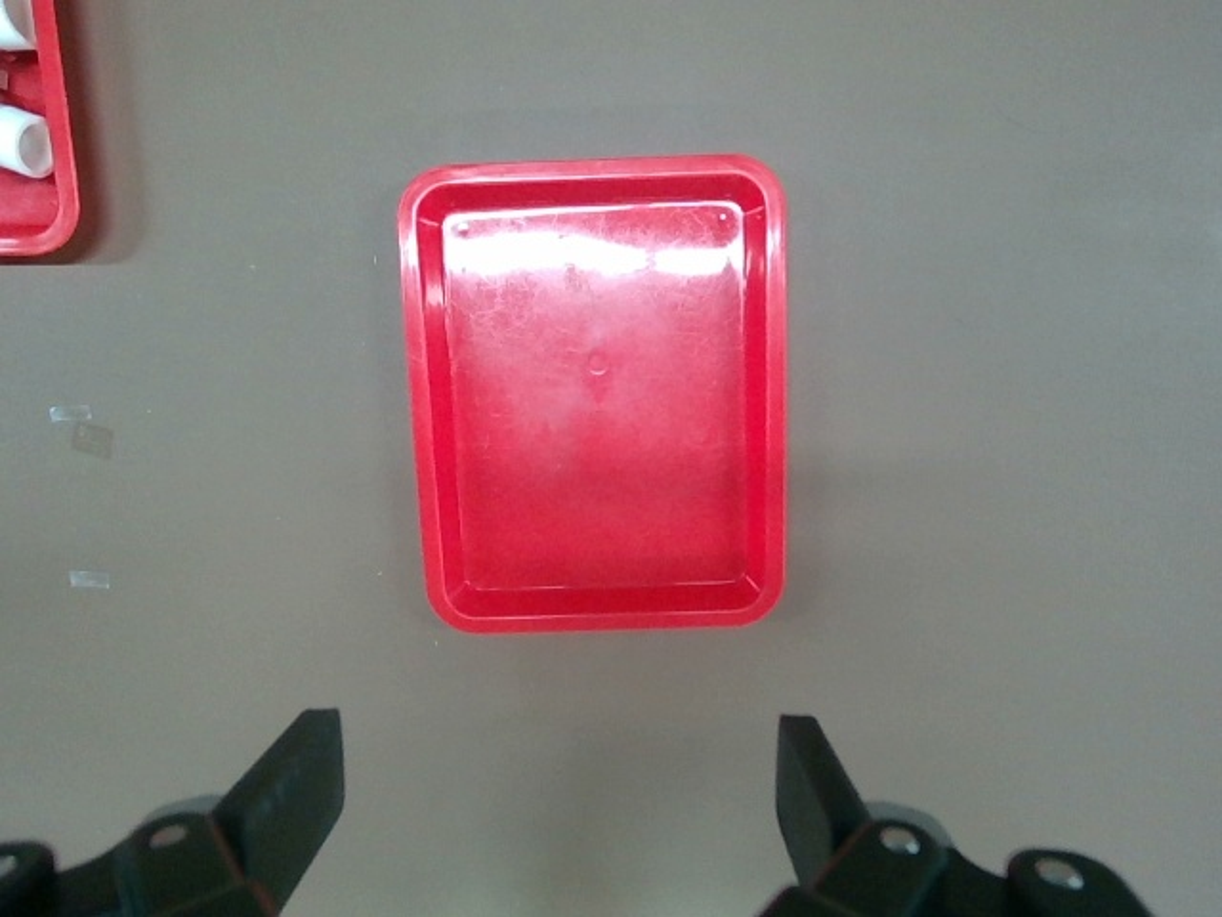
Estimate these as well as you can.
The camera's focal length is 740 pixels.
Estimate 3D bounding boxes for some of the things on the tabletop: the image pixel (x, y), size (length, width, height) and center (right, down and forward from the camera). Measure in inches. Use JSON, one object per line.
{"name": "red plastic tray", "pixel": [596, 348], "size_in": [13.0, 10.3, 1.3], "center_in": [-0.4, -1.6, 21.1]}

